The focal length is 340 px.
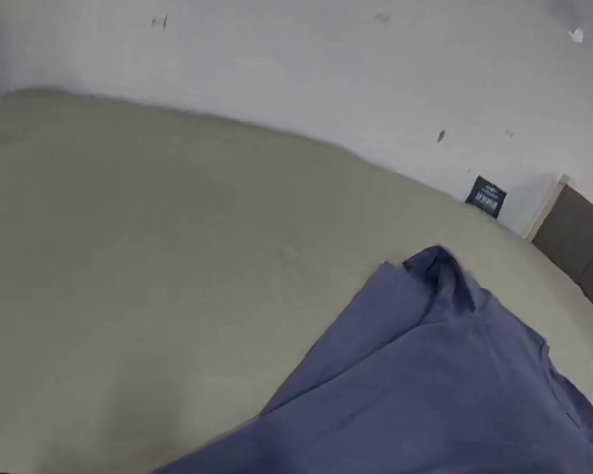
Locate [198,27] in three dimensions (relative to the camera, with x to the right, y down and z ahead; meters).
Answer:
(-0.245, -0.665, 0.923)

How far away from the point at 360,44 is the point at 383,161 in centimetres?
40.1

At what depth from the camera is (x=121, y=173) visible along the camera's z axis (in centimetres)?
44.7

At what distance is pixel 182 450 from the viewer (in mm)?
166

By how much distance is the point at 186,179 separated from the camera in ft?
1.598

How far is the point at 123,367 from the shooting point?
0.652 ft

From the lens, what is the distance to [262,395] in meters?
0.223

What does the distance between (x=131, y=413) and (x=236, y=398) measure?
7.4cm

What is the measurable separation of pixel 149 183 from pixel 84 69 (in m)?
0.834

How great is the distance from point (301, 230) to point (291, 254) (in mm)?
73

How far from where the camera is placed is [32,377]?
0.162 meters

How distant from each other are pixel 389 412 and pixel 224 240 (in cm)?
24.4

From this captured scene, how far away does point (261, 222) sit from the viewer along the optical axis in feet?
1.447

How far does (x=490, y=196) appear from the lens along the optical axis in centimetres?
128.0

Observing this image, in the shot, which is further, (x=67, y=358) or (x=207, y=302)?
(x=207, y=302)

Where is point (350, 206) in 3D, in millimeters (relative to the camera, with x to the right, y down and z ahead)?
(100, -58, 633)

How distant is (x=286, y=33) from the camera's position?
96.4cm

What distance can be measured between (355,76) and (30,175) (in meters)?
0.967

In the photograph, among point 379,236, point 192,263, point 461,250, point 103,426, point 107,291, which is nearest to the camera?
point 103,426

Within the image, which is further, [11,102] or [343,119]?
[343,119]

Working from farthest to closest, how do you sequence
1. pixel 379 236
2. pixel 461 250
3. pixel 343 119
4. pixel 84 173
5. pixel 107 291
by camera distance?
pixel 343 119
pixel 461 250
pixel 379 236
pixel 84 173
pixel 107 291

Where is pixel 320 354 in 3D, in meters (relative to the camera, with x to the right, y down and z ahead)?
(0.023, 0.096, 0.274)

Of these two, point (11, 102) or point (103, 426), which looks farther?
point (11, 102)
